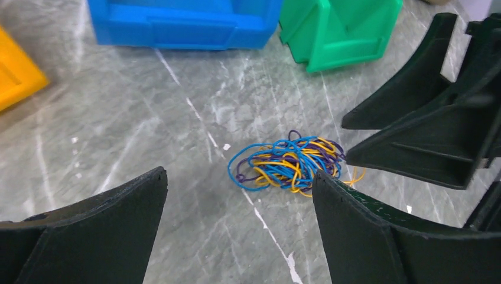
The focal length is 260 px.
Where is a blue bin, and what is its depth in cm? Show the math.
Location: (216, 25)
Edges: (93, 24), (277, 24)
Span in the image = 277 − 93 = 184 px
Real span ≈ 15.0 cm
Distance from the camera = focal length × real span / span in the image = 260 × 15.0 / 184 = 21.2 cm
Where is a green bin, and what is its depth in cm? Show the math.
Location: (336, 31)
Edges: (280, 36), (390, 36)
Span in the image = 390 − 280 = 110 px
Real span ≈ 13.3 cm
Distance from the camera = focal length × real span / span in the image = 260 × 13.3 / 110 = 31.4 cm
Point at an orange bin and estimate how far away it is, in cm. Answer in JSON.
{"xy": [23, 79], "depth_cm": 17.3}
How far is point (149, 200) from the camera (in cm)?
12.1
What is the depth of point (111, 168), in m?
0.209
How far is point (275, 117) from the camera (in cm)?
27.9
